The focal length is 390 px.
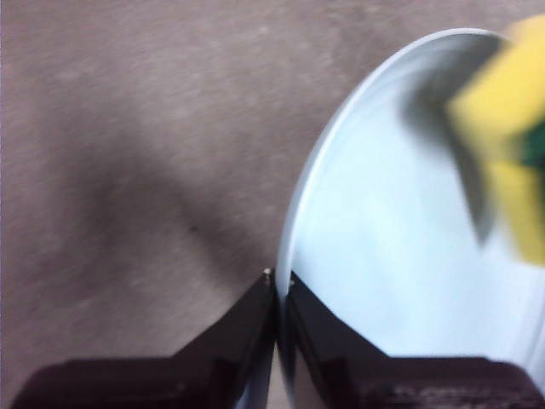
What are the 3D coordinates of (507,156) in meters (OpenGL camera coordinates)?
(0.101, 0.022, -0.172)

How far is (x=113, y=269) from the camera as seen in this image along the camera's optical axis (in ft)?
0.921

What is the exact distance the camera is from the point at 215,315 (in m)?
0.286

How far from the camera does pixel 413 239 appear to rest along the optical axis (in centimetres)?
18.5

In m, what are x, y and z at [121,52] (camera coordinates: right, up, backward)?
(-0.141, 0.137, -0.348)

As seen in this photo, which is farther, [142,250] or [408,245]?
[142,250]

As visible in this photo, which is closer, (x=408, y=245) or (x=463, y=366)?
(x=463, y=366)

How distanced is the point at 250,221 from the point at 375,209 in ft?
0.524

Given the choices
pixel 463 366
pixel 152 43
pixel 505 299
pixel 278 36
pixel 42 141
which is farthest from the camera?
pixel 278 36

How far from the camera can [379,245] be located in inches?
6.86

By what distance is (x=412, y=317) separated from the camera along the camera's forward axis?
0.184 meters

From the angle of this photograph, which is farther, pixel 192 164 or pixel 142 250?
pixel 192 164

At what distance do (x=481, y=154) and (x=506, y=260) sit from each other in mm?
68

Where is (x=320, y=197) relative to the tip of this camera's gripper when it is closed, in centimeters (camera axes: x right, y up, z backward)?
(1.7, 3.0, -2.0)

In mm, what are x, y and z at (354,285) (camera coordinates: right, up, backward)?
(33, -34, -166)

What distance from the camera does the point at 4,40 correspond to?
1.067 feet

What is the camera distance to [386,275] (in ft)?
0.581

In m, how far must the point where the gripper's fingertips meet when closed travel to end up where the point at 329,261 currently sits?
0.033

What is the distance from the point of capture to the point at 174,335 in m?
0.275

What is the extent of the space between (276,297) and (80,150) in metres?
0.256

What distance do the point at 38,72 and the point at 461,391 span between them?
37.7 cm

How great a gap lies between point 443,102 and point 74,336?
267 millimetres

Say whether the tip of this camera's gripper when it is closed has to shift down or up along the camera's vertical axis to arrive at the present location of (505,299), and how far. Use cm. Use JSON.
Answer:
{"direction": "down", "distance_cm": 2.5}

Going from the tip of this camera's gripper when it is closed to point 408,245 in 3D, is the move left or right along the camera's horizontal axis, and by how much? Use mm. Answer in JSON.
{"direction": "right", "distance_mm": 61}

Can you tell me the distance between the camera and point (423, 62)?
0.555ft

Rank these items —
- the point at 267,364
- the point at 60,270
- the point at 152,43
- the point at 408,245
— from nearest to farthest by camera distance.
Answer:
the point at 267,364
the point at 408,245
the point at 60,270
the point at 152,43

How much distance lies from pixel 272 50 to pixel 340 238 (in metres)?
0.290
